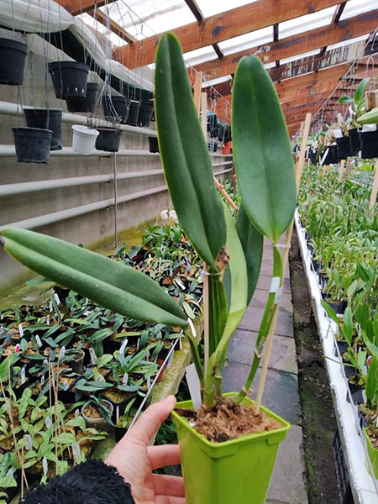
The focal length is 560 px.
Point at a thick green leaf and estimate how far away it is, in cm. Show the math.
Pixel: (186, 153)
Edges: (161, 37), (212, 267)
Apparent span = √((212 − 161)² + (267 − 37)²) = 236 px
Physical span ≈ 25.1 cm
Distance = focal length × physical span / apparent span = 560 × 25.1 / 236 = 59.6 cm
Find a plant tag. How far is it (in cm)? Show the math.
Pixel: (193, 385)
Edges: (190, 364), (196, 409)
Apparent span = √((196 − 190)² + (409 − 364)²) = 45 px
Physical span ≈ 5.4 cm
Distance = focal length × physical span / apparent span = 560 × 5.4 / 45 = 67.2 cm
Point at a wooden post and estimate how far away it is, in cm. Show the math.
Pixel: (284, 262)
Edges: (259, 411), (309, 113)
Apparent span = √((309 − 259)² + (411 − 113)²) = 302 px
Physical span ≈ 33.6 cm
Distance = focal length × physical span / apparent span = 560 × 33.6 / 302 = 62.3 cm
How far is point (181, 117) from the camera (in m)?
0.59
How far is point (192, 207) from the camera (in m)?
0.60
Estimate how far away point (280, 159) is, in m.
0.61
